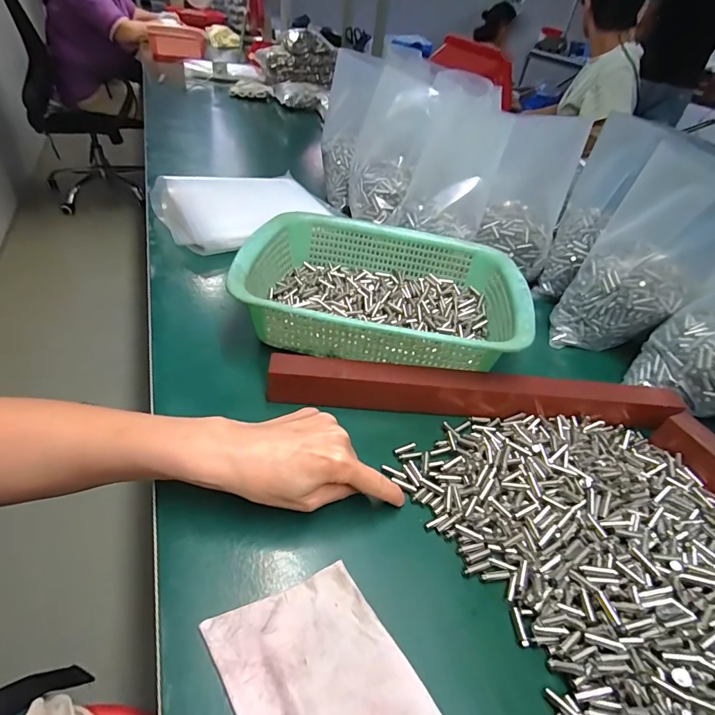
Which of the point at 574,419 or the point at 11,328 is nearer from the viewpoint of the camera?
the point at 574,419

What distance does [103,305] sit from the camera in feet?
5.065

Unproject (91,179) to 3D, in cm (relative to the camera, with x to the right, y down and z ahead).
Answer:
(-143.2, -96.1, 224.8)

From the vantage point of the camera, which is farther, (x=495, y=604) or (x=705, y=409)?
(x=705, y=409)

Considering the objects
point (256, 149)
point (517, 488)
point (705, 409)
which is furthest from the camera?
point (256, 149)

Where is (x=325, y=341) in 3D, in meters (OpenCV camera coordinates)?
(-0.030, -0.016, 0.400)

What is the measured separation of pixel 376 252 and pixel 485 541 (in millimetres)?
369

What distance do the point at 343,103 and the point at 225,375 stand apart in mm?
521

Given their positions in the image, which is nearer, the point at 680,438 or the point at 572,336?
the point at 680,438

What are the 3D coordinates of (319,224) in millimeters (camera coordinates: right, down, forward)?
(-49, -170, 533)

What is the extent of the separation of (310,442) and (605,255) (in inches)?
16.87

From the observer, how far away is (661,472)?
0.356 m

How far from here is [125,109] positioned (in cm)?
188.1

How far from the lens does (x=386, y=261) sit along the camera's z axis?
1.799 ft

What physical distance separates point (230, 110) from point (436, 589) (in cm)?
133.7

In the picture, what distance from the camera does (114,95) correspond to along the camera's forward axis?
72.04 inches

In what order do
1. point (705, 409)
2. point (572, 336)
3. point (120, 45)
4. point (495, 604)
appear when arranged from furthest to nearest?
point (120, 45), point (572, 336), point (705, 409), point (495, 604)

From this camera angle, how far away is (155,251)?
1.795 ft

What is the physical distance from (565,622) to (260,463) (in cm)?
21.7

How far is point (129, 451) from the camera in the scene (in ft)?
0.869

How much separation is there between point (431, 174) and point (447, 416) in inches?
12.48

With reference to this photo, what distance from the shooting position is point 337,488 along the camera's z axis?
29.2 centimetres

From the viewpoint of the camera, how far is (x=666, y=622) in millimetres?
260
